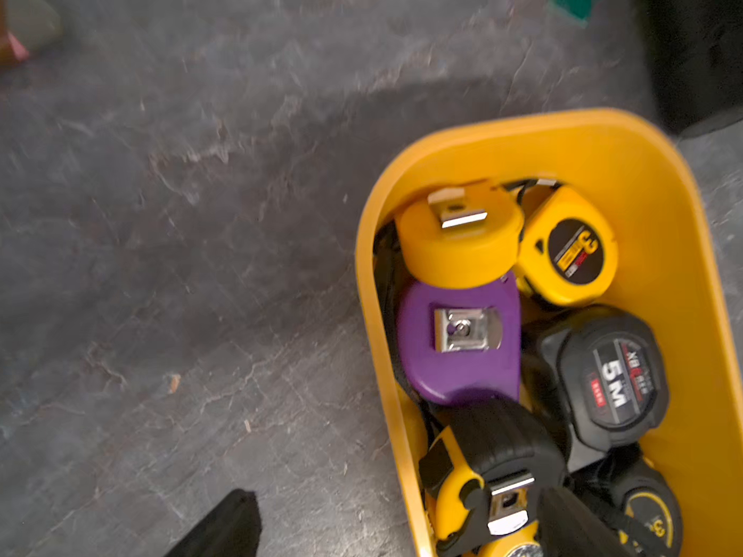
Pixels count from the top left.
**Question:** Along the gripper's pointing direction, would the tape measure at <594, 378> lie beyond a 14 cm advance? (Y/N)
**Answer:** N.

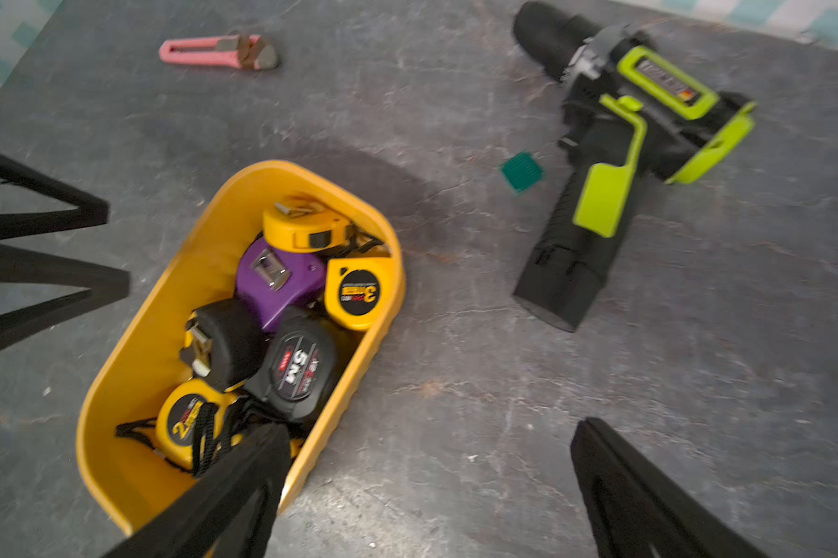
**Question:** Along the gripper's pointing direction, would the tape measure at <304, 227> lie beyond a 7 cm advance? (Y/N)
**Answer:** Y.

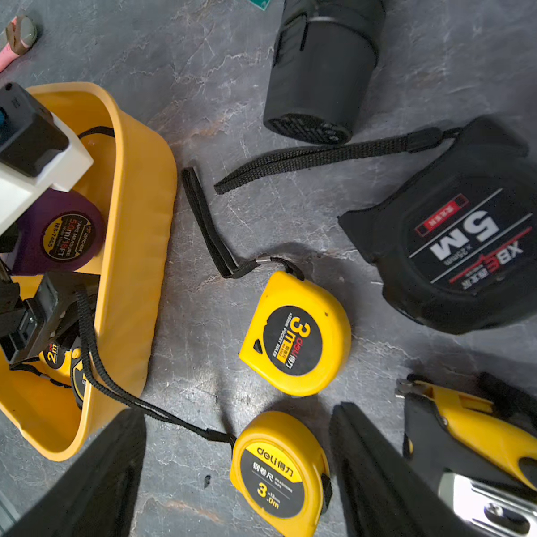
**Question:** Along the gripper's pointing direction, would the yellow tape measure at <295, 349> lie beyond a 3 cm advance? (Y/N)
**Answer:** Y.

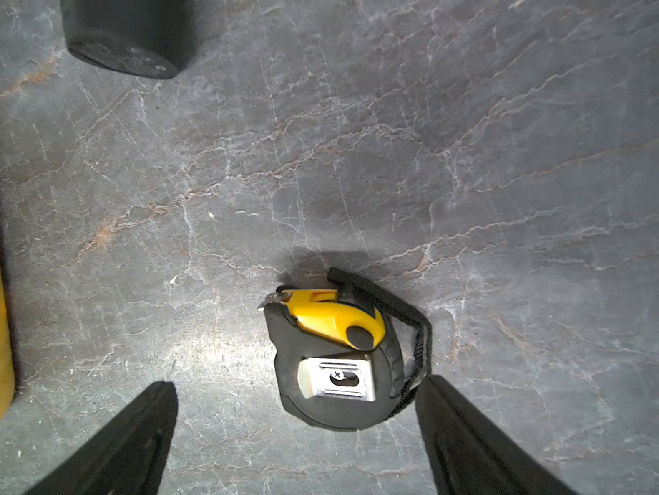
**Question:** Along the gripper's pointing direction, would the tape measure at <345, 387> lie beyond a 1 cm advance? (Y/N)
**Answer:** Y.

